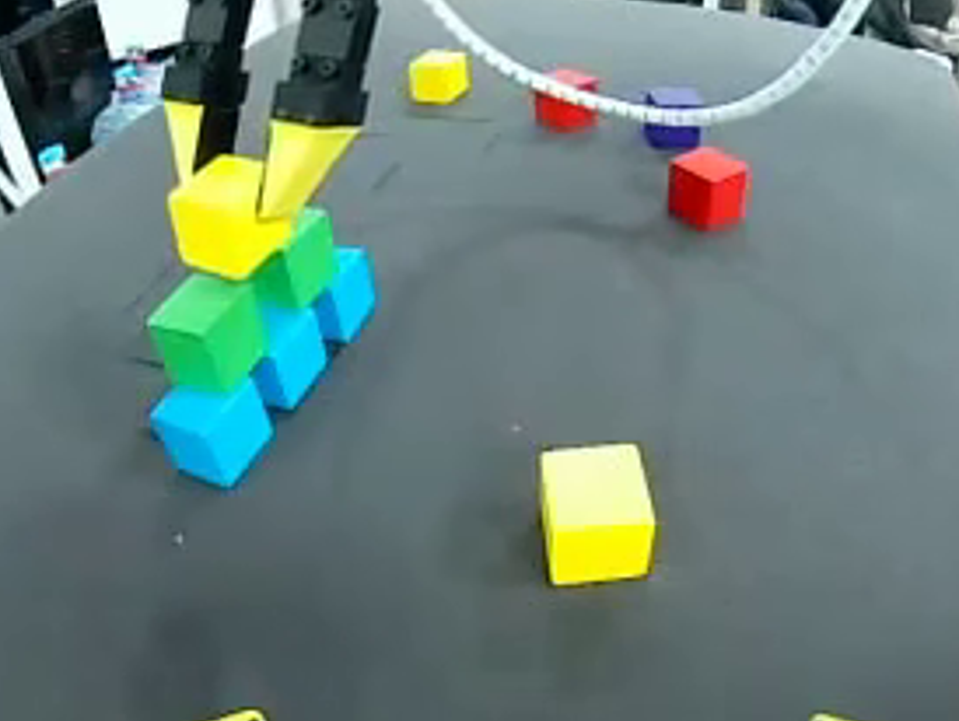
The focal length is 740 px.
What depth would a depth sensor at the camera report for the yellow cube at (596, 512)? Tell me briefly.
Answer: Approximately 21.0 cm.
Which is the more distant of the red cube at (705, 176) and the green cube at (208, 334)? Answer in a sentence.
Answer: My answer is the red cube.
Quick check: width of the yellow cube at (596, 512)? Tell me briefly.
Answer: Roughly 3.1 cm.
How much distance separates the camera from the blue cube at (208, 432)? Answer in a sentence.
Answer: I'd estimate 23.8 cm.
